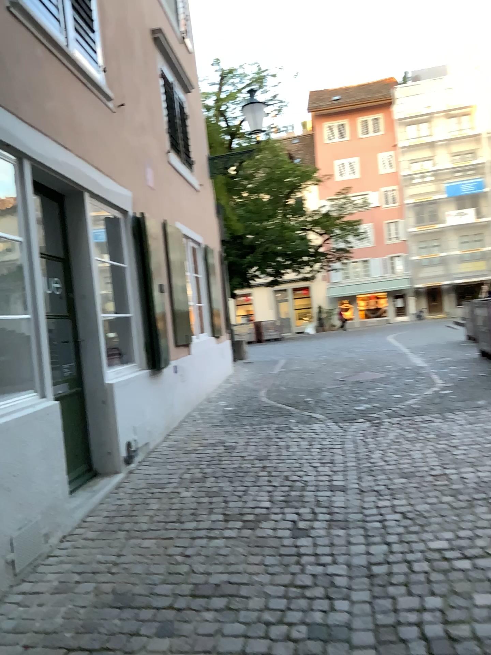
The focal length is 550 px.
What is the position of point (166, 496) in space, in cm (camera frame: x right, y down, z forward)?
(-54, 122, 381)

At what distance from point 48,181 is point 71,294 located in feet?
2.84

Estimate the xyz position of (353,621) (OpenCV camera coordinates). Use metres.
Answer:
(0.43, 1.20, 2.19)

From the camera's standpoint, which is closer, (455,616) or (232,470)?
(455,616)

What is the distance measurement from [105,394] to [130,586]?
186 cm

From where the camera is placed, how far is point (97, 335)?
4293mm

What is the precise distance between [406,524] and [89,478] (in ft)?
7.78

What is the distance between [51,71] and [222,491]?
3.18 m

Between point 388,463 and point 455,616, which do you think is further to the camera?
point 388,463

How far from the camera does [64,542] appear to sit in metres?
3.14

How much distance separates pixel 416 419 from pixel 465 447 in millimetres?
848

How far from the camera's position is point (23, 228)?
329 cm

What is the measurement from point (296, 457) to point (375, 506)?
1186 mm

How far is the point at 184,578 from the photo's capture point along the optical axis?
104 inches

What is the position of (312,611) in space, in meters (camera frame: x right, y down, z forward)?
(0.28, 1.21, 2.28)

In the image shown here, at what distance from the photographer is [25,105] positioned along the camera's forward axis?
3357mm

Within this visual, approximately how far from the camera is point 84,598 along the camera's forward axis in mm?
2557

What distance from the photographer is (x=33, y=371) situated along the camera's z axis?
327 cm

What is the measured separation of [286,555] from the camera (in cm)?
283

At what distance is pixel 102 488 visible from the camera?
402 cm
